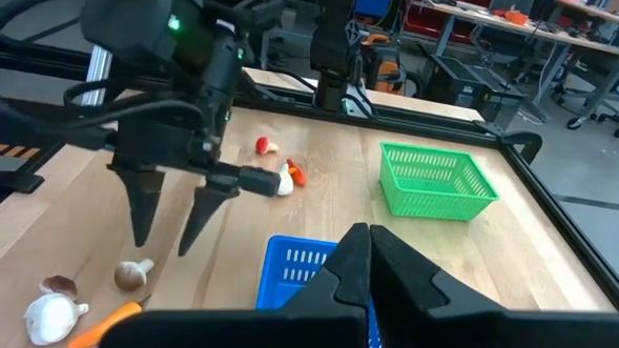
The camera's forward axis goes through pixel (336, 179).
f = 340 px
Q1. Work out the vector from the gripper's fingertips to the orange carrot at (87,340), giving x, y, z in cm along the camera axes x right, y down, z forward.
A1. [-21.0, 10.9, 16.1]

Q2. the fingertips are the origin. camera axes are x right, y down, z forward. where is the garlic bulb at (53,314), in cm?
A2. [-22.8, 8.4, 15.0]

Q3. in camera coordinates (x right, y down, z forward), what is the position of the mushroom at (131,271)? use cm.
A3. [-18.8, 8.3, 31.0]

